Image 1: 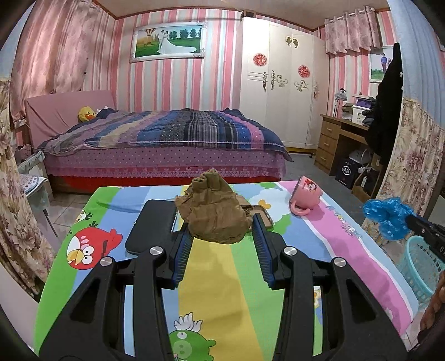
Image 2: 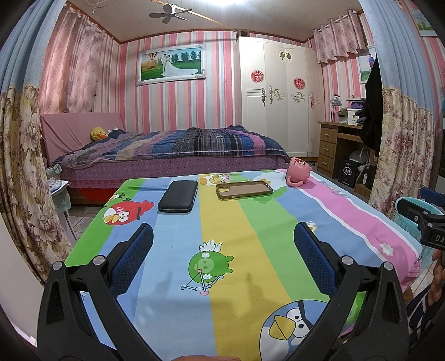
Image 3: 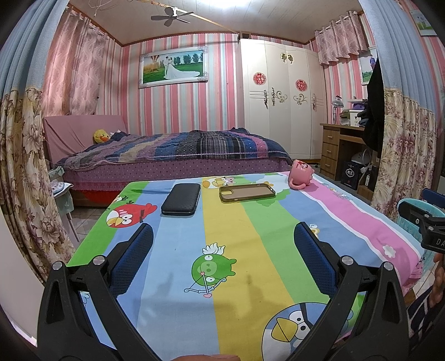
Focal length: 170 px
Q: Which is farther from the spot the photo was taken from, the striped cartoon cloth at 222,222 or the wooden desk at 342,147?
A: the wooden desk
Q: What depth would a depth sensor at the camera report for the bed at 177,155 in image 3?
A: ~1.204 metres
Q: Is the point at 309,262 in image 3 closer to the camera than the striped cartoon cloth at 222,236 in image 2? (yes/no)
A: yes
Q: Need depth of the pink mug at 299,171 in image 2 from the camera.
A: ~0.495 metres
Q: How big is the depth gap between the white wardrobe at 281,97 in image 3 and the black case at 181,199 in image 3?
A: ~2.037 metres
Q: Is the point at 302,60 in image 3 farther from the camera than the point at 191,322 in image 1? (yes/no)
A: yes
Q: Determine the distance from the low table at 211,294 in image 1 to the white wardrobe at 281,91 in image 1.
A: ~2.684 metres
